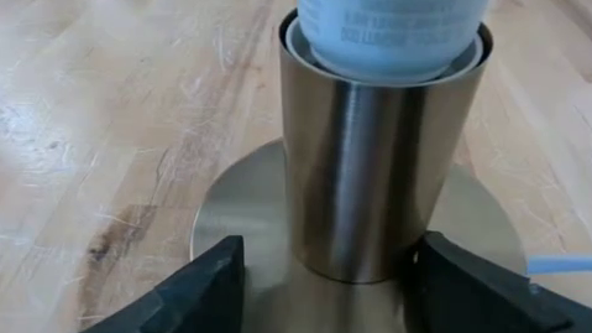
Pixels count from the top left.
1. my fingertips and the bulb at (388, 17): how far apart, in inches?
2.6 in
